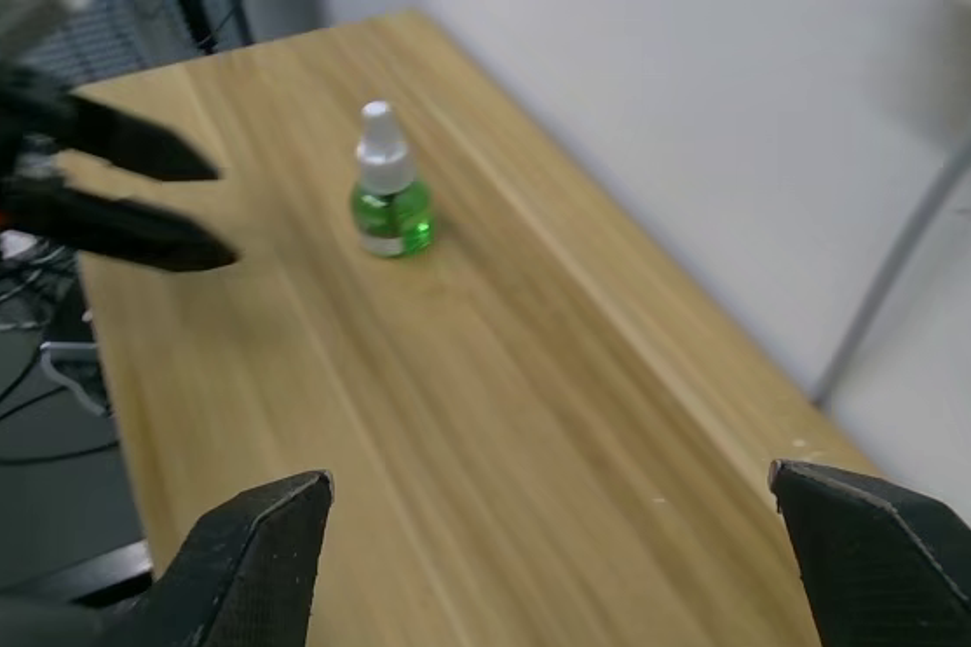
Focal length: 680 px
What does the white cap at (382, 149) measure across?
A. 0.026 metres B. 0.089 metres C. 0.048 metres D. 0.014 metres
A. 0.026 metres
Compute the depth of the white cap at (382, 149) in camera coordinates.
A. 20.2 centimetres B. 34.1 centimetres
B. 34.1 centimetres
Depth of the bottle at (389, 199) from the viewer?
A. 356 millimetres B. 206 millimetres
A. 356 millimetres
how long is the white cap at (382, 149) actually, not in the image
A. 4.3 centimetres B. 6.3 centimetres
A. 4.3 centimetres
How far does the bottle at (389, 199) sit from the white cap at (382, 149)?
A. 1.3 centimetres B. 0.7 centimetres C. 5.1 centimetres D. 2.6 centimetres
D. 2.6 centimetres
